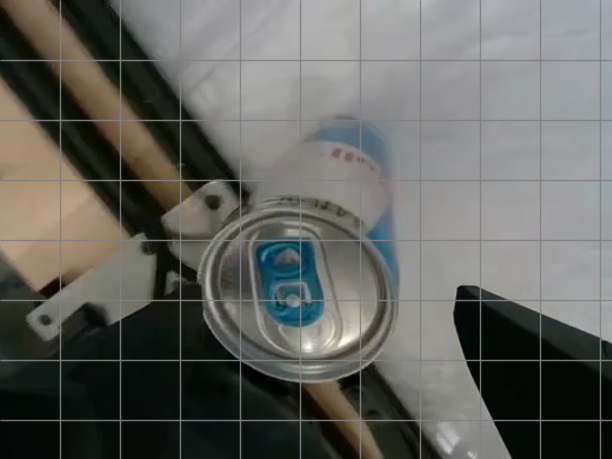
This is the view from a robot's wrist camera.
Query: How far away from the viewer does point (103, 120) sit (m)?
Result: 0.223
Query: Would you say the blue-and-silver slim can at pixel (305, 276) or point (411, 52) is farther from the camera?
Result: point (411, 52)
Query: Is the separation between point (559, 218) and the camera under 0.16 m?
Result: no
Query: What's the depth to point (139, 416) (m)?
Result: 0.073
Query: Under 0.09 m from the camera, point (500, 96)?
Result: no
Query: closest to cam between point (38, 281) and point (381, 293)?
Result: point (381, 293)
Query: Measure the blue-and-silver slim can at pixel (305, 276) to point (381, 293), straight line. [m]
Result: 0.020
